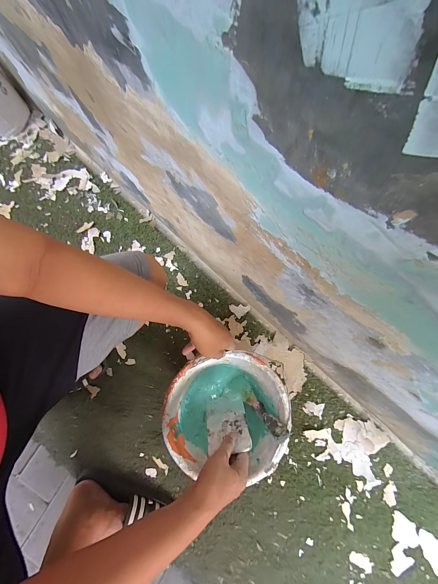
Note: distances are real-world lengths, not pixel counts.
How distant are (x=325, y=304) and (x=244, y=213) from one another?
0.563 feet

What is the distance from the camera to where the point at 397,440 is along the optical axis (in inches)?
23.41

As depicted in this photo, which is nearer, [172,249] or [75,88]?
[75,88]

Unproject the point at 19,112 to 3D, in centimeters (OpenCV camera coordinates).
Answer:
(-73.2, -65.8, 88.2)

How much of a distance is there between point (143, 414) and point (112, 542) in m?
0.339

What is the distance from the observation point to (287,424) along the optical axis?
466 mm

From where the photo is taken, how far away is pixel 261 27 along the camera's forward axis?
0.469ft

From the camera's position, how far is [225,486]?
1.145 ft

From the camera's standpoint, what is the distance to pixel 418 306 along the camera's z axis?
21.4cm

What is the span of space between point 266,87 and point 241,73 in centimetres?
2.5

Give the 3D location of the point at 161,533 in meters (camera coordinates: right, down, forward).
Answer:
(-0.071, 0.297, 0.296)

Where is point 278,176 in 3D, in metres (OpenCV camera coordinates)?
(0.055, -0.107, 0.223)

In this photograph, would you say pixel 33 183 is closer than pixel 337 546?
No

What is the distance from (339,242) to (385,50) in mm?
140

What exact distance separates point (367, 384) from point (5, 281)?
0.602 m

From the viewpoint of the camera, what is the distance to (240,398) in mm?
506

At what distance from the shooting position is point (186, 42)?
0.198 meters

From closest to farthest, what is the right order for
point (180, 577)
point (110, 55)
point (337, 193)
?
point (337, 193)
point (110, 55)
point (180, 577)

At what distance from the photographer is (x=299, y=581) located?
0.546 metres

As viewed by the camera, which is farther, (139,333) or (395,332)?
(139,333)

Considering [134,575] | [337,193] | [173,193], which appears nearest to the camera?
[337,193]

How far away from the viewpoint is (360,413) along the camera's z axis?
607 millimetres

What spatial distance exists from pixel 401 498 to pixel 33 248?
89.4 cm
